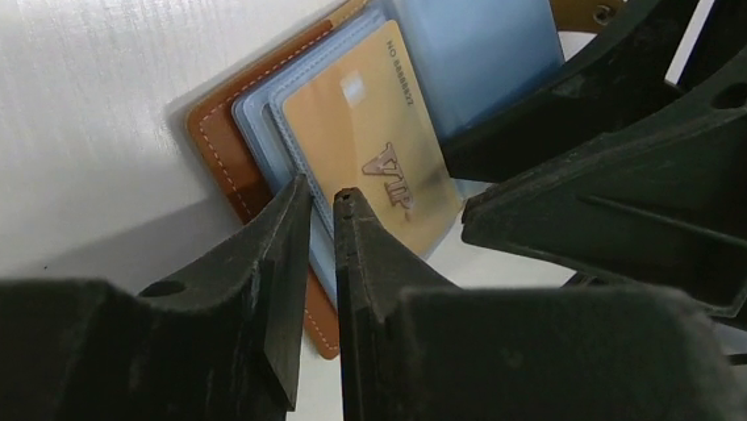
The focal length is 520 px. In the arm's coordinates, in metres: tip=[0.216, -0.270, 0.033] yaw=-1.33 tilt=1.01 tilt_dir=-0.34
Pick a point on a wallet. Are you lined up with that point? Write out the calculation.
Wallet: at (442, 7)
Where the gripper would land if it went straight down: (307, 196)
Gap right in the image ≈ 0.057 m
Gap up in the image ≈ 0.061 m
Image right, in the arm's axes = (cos(yaw), sin(yaw)) = (cos(-1.33), sin(-1.33)) = (0.238, -0.971)
Image up, in the arm's axes = (-sin(yaw), cos(yaw)) = (0.971, 0.238)
Move = gap right × image right + gap up × image up = 0.057 × (0.238, -0.971) + 0.061 × (0.971, 0.238) = (0.073, -0.041) m
Target = tip + move = (0.216, -0.270) + (0.073, -0.041) = (0.289, -0.311) m
Distance to move = √(0.073² + (-0.041)²) = 0.084 m
Lined up (within 0.02 m)? 0.084 ≥ 0.02, so no
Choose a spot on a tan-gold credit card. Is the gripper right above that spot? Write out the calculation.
Tan-gold credit card: at (358, 123)
Where the gripper would land if it went straight down: (307, 196)
Gap right in the image ≈ 0.021 m
Gap up in the image ≈ 0.022 m
Image right, in the arm's axes = (cos(yaw), sin(yaw)) = (cos(-1.33), sin(-1.33)) = (0.238, -0.971)
Image up, in the arm's axes = (-sin(yaw), cos(yaw)) = (0.971, 0.238)
Move = gap right × image right + gap up × image up = 0.021 × (0.238, -0.971) + 0.022 × (0.971, 0.238) = (0.026, -0.015) m
Target = tip + move = (0.216, -0.270) + (0.026, -0.015) = (0.242, -0.285) m
Distance to move = √(0.026² + (-0.015)²) = 0.030 m
Lined up (within 0.02 m)? 0.030 ≥ 0.02, so no
